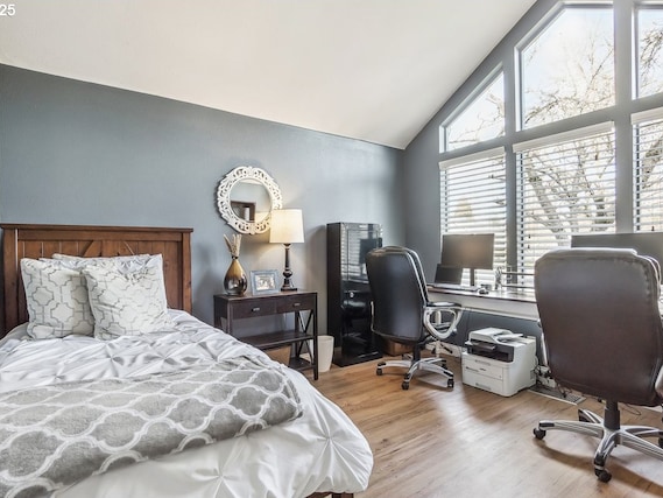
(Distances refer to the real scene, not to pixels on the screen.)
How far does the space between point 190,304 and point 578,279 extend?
2634mm

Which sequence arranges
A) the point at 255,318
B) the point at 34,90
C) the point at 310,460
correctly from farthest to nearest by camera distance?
the point at 255,318 > the point at 34,90 > the point at 310,460

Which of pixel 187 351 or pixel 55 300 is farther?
pixel 55 300

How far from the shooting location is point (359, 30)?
3.05m

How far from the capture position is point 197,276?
10.2 feet

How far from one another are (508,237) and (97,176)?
3646mm

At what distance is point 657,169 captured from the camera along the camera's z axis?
2714 mm

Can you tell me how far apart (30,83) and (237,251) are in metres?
1.80

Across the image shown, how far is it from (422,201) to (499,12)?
2.00 meters

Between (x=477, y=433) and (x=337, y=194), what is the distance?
8.56ft

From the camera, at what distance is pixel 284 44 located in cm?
294

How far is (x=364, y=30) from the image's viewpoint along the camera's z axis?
3.07 m

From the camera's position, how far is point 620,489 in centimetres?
171

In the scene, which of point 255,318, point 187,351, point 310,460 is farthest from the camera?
point 255,318

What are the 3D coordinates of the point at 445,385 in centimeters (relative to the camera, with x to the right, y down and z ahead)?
(95, 113, 302)

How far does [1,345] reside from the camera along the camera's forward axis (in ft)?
5.87

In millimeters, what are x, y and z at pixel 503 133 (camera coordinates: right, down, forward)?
(1772, -1186, 3733)

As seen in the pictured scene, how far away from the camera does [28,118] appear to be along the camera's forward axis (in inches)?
98.2

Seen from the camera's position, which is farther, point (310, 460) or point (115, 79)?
point (115, 79)

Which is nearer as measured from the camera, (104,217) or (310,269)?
(104,217)

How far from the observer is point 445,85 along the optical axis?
13.1 feet

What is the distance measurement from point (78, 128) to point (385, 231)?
315 cm

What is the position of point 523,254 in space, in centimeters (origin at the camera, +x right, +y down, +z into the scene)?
(187, 6, 354)
